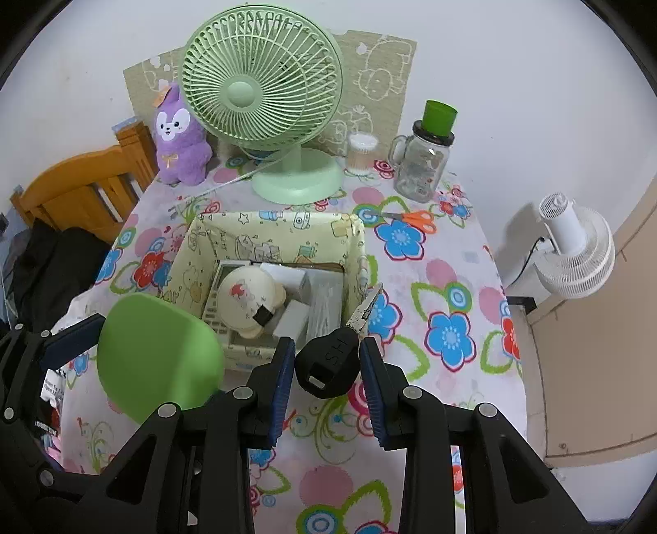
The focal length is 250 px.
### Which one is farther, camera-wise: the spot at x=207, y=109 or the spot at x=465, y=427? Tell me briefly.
the spot at x=207, y=109

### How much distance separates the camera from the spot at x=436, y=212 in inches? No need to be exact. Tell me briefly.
Maybe 17 inches.

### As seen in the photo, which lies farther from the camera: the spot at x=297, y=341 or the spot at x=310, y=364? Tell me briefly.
Probably the spot at x=297, y=341.

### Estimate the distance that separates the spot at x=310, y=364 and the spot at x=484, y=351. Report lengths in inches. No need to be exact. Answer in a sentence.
I'd say 12 inches.

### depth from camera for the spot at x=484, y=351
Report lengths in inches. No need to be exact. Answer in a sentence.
It's about 12 inches away.

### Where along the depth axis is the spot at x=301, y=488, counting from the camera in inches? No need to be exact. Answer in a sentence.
It's 8 inches away.

